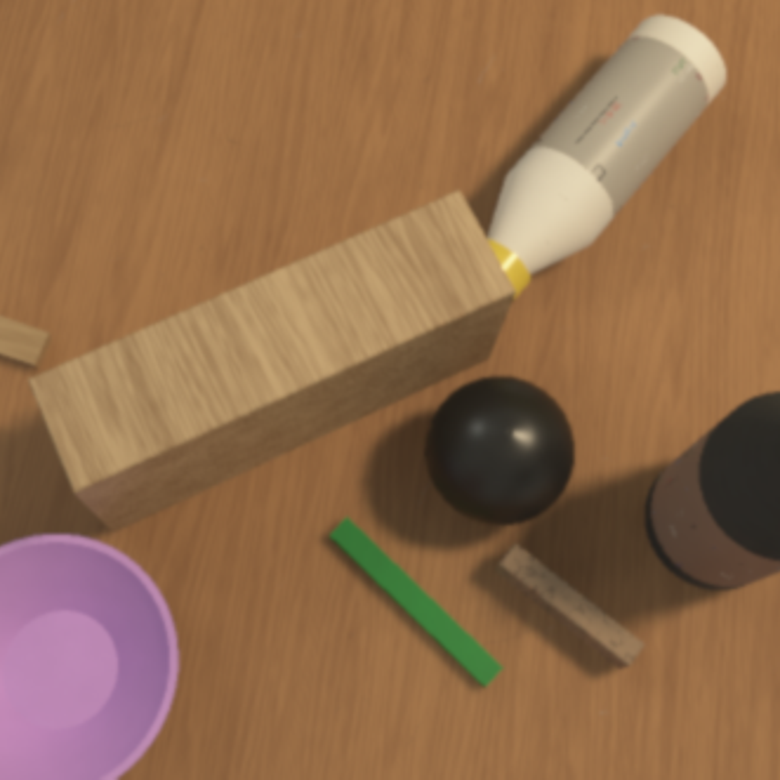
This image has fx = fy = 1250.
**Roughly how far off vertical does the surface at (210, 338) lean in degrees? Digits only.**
90

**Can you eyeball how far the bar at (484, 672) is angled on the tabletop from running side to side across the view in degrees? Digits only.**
44

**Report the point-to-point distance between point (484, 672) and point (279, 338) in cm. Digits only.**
17.4

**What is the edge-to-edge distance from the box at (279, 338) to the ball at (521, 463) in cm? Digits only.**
1.3

